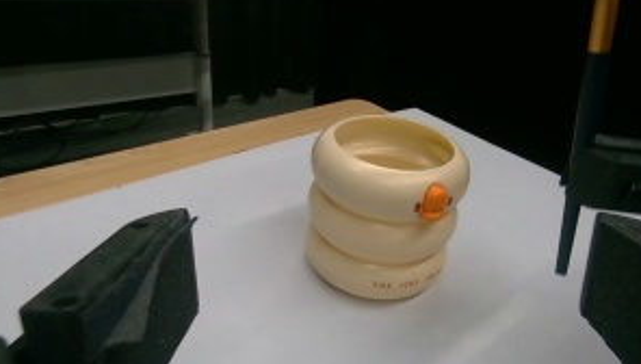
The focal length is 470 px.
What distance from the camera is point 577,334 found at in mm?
301

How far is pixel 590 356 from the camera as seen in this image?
0.940 feet

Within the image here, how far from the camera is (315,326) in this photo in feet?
0.95

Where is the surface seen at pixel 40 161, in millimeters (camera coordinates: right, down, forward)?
(-991, -70, 1709)

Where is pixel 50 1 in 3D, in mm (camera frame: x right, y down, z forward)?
(-784, -525, 1434)

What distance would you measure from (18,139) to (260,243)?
185.0 centimetres

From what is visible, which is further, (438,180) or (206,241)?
(206,241)

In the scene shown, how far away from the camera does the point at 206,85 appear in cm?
176.0

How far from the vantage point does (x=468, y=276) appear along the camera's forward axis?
0.34 m

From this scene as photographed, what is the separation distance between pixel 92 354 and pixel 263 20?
1.82 m

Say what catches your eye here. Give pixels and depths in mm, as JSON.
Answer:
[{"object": "orange knob", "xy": [434, 202], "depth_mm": 261}, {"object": "holder", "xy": [384, 206], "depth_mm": 264}, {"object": "board", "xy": [516, 287], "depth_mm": 338}]

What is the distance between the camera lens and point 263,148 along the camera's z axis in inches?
19.44

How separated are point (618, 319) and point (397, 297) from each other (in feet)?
0.75

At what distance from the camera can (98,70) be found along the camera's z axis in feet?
5.21

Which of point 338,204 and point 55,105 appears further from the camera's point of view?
point 55,105

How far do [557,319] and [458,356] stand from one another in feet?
0.29

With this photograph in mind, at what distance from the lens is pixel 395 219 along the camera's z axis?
26.9cm

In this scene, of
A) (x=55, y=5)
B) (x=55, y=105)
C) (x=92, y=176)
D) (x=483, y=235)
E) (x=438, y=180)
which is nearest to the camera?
(x=438, y=180)
